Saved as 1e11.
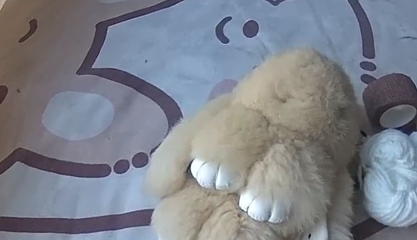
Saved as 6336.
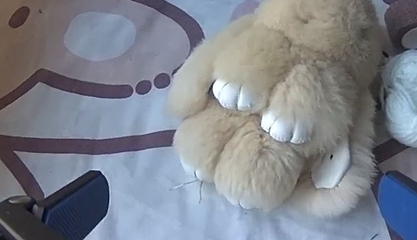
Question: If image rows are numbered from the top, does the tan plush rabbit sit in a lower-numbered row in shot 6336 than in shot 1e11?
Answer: yes

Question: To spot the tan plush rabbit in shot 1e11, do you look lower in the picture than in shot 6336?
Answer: yes

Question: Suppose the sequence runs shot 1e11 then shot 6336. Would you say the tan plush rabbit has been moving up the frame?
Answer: yes

